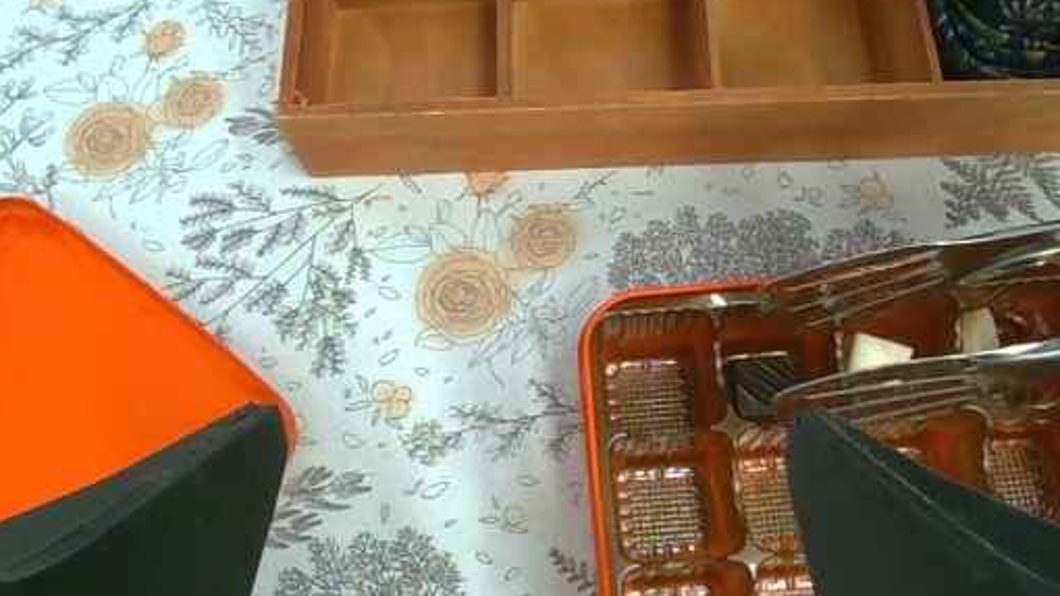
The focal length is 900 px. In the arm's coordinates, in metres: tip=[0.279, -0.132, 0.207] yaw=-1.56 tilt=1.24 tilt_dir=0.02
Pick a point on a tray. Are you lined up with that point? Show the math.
Tray: at (601, 449)
Going straight down, the gripper lands at: (563, 553)
Gap right in the picture ≈ 0.014 m
Gap up in the picture ≈ 0.028 m
Picture right, in the arm's axes = (cos(yaw), sin(yaw)) = (cos(-1.56), sin(-1.56)) = (0.011, -1.000)
Picture up, in the arm's axes = (-sin(yaw), cos(yaw)) = (1.000, 0.011)
Move = gap right × picture right + gap up × picture up = 0.014 × (0.011, -1.000) + 0.028 × (1.000, 0.011) = (0.028, -0.014) m
Goal = tip + move = (0.279, -0.132) + (0.028, -0.014) = (0.307, -0.146) m
Distance to move = √(0.028² + (-0.014)²) = 0.031 m
Lined up (within 0.02 m)? 0.031 ≥ 0.02, so no
